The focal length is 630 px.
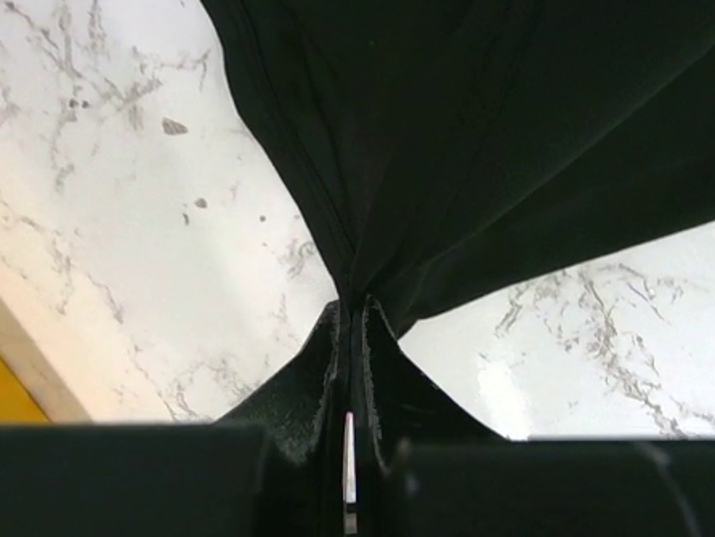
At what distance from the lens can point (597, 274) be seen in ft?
0.812

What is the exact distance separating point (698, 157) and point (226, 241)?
0.186m

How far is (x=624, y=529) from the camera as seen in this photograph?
0.031m

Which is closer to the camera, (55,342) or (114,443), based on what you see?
(114,443)

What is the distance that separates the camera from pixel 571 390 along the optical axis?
10.96 inches

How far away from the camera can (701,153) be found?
21.2cm

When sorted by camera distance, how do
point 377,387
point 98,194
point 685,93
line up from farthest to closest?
1. point 98,194
2. point 685,93
3. point 377,387

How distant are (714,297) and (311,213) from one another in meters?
0.161

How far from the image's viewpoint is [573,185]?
0.226 metres

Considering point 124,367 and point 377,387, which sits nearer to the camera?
point 377,387

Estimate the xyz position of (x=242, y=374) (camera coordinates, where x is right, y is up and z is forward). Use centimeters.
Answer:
(-5.6, -5.1, 31.0)

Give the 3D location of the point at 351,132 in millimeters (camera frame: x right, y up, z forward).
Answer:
(-2, 51, 232)

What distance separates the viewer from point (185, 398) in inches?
12.85

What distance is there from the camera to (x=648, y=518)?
3.1cm

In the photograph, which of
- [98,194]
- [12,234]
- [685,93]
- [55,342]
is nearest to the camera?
[685,93]

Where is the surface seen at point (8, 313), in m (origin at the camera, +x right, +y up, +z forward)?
(-0.178, -0.023, 0.320)

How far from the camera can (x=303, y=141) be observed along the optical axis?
23.8 cm

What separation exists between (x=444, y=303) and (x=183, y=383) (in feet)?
0.478

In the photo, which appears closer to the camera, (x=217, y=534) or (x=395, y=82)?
(x=217, y=534)

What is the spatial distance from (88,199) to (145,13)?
89 mm

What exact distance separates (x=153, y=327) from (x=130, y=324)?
0.012 m

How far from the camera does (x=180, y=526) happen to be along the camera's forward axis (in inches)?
1.24

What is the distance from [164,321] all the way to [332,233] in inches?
4.03
